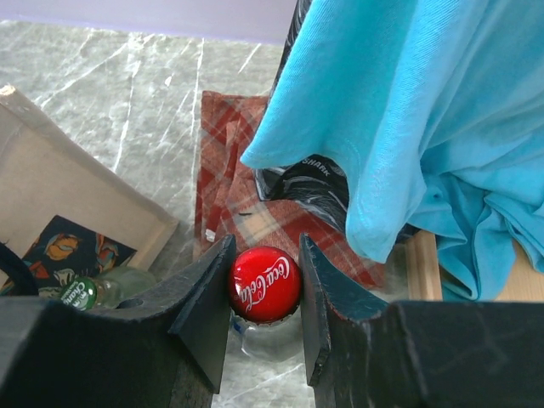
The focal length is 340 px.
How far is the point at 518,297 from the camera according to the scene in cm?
36.8

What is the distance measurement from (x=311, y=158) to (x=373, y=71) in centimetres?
12.3

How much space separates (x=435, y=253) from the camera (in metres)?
0.345

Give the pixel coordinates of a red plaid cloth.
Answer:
(246,170)

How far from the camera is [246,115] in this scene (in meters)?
0.424

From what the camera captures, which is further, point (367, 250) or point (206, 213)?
point (206, 213)

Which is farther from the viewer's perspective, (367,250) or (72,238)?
(72,238)

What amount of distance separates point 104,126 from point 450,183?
1.549 ft

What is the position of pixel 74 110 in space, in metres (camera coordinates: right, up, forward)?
(-0.305, 0.136, 0.494)

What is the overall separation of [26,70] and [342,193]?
55.8 centimetres

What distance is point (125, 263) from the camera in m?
0.368

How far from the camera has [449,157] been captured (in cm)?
31.6

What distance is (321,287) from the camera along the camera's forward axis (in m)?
0.087

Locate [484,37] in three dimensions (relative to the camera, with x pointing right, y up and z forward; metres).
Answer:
(0.094, 0.074, 0.150)

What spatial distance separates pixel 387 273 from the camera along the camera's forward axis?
1.277 feet

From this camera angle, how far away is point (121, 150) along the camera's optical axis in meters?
0.466

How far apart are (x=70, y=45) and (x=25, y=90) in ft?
0.333

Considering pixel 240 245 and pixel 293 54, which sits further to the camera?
pixel 240 245
